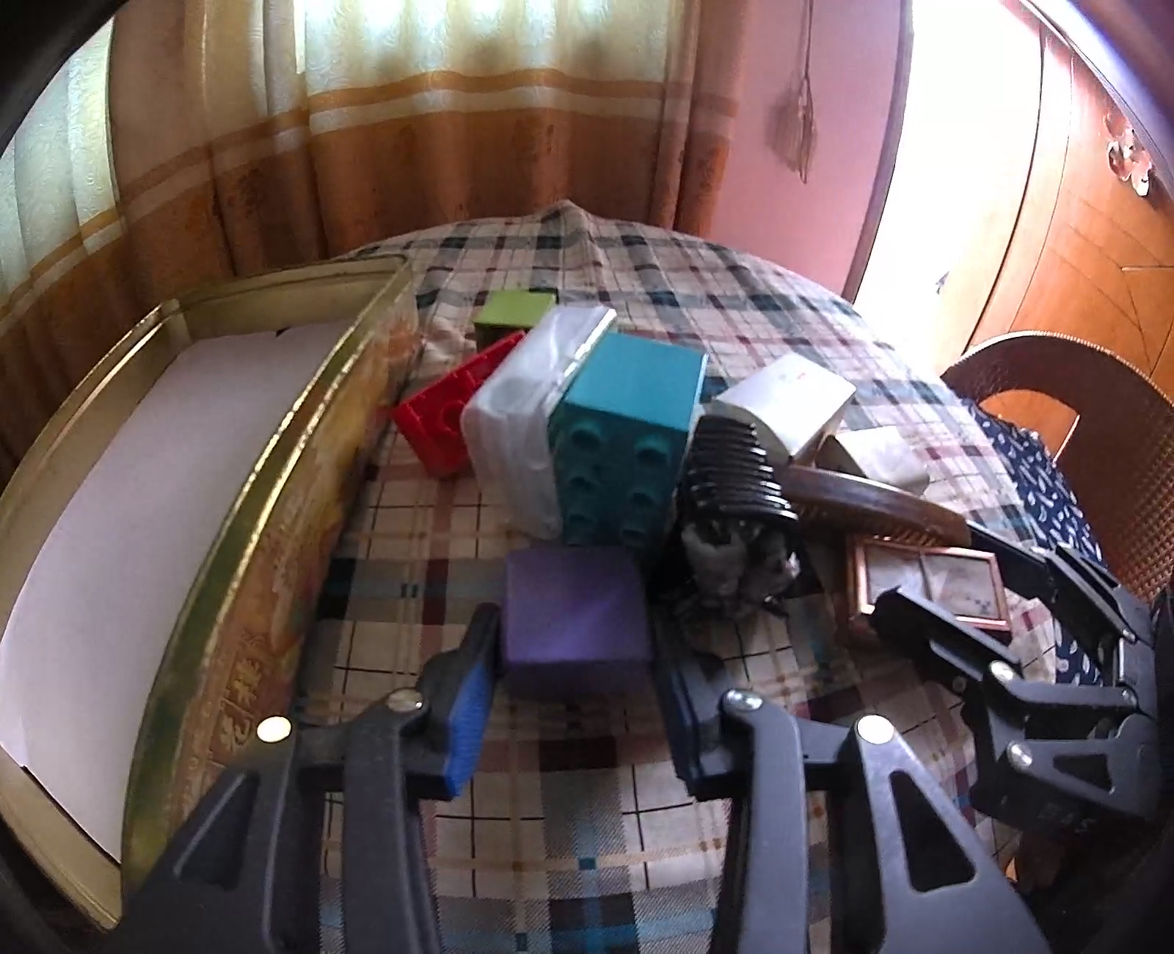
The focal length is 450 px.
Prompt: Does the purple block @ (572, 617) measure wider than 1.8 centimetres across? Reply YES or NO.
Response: YES.

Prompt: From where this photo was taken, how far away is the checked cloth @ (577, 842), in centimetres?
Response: 9.0 centimetres.

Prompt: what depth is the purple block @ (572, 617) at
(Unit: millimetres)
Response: 111 millimetres.

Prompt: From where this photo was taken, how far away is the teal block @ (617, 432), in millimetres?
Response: 107 millimetres.

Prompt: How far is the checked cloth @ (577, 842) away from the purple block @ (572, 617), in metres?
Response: 0.061 metres.

